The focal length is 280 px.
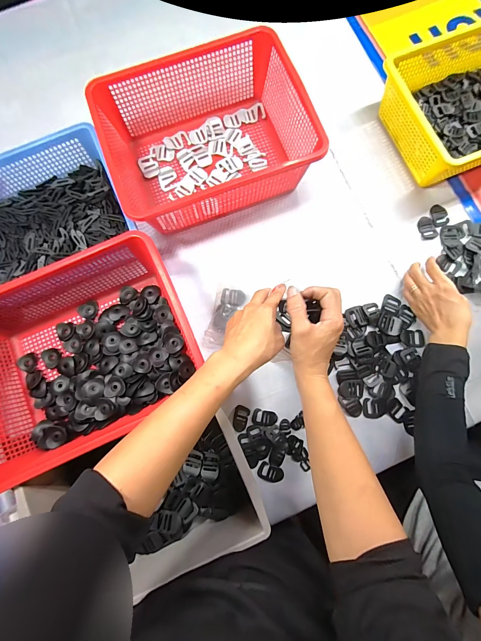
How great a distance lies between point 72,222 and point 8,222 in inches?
4.63

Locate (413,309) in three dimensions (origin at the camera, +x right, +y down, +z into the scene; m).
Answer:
(0.305, -0.020, 0.500)

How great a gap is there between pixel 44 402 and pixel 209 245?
40.1cm

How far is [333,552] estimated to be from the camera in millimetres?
290

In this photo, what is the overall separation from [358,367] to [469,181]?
440mm

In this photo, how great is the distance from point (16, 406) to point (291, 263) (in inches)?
21.13

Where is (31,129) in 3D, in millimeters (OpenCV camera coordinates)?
(-465, -425, 631)

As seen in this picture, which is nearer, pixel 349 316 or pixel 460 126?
pixel 349 316

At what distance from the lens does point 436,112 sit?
0.562m

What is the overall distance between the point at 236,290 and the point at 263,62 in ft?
1.412

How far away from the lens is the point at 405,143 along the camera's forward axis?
0.547 meters

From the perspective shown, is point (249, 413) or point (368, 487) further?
point (249, 413)

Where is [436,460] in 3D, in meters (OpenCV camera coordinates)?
(0.262, 0.188, 0.380)

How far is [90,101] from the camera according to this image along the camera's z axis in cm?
47.6

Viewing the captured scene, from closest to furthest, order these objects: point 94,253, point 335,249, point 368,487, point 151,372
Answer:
point 368,487
point 94,253
point 151,372
point 335,249

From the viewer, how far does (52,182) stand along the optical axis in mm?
539

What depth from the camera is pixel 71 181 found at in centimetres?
53.5

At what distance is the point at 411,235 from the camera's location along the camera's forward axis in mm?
540

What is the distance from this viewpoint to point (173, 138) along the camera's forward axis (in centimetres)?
58.4

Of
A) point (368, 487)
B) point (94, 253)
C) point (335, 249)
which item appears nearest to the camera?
point (368, 487)

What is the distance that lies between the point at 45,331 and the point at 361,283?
0.589 metres

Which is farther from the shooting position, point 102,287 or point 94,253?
point 102,287

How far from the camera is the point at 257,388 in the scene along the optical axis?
1.628ft
